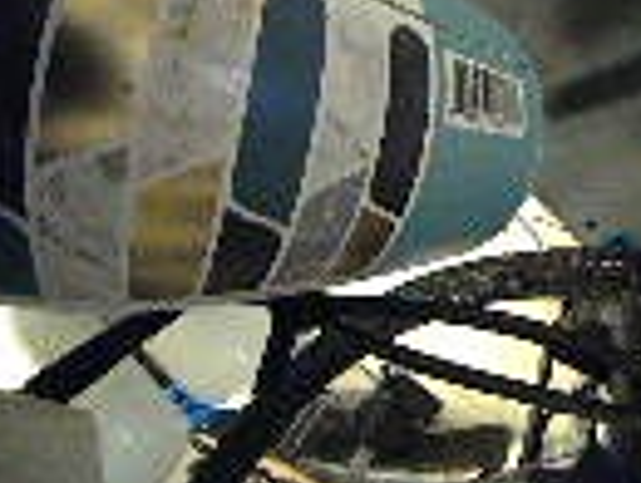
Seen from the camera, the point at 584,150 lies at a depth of 9.7 inches.
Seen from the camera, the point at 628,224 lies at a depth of 10.3 inches.
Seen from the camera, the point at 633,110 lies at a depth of 8.0 inches.
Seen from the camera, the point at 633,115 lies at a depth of 8.1 inches.
